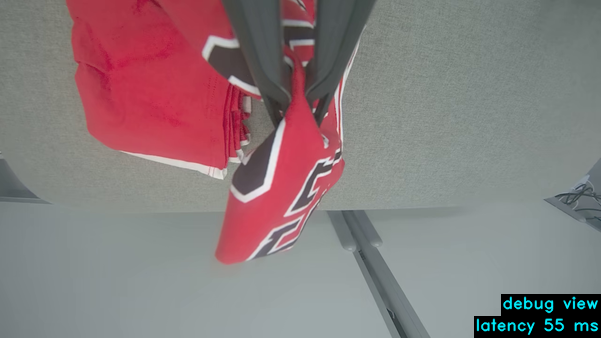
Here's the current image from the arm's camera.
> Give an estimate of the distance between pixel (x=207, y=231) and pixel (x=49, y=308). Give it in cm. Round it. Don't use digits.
thirty-one centimetres
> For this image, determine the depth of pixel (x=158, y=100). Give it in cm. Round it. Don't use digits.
twenty-one centimetres
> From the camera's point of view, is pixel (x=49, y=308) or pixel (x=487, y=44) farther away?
pixel (x=49, y=308)
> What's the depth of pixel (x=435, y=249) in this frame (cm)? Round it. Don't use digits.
sixty-three centimetres
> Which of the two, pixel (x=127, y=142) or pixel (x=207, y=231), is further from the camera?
pixel (x=207, y=231)
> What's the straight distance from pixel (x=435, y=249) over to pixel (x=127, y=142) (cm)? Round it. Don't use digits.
seventy-two centimetres
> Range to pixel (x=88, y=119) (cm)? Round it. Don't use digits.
twenty-two centimetres
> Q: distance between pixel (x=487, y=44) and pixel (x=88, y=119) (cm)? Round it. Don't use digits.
forty-four centimetres
